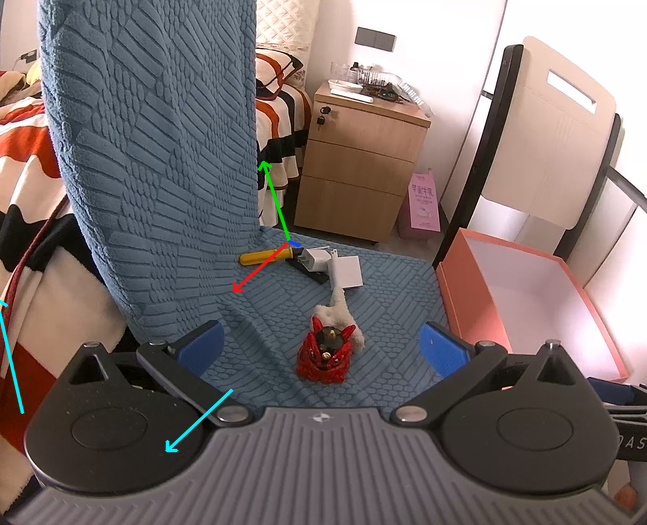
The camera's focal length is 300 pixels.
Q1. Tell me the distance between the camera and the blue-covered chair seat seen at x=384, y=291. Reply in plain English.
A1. Estimated at 20.8 in.

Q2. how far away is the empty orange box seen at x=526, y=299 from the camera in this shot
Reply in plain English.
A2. 22.8 in, roughly.

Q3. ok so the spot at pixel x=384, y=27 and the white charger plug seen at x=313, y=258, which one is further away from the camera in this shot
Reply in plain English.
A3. the spot at pixel x=384, y=27

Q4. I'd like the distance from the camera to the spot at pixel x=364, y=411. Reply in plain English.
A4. Estimated at 2.4 in.

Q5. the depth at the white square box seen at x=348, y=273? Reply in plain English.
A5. Maybe 19.6 in.

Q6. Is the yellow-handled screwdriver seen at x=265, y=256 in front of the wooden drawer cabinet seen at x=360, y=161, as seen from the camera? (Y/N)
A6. Y.

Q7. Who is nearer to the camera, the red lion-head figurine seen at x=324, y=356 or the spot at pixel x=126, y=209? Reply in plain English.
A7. the spot at pixel x=126, y=209

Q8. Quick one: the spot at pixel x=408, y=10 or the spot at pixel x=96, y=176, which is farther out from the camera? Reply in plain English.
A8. My answer is the spot at pixel x=408, y=10.

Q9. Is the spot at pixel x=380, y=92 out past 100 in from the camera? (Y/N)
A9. N.

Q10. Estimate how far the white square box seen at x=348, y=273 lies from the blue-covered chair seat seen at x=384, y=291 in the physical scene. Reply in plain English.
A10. It comes to 3.2 in.

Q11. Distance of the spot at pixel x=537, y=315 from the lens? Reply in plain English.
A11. 21.4 in, roughly.

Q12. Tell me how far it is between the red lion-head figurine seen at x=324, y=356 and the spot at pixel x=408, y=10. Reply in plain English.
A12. I get 55.8 in.

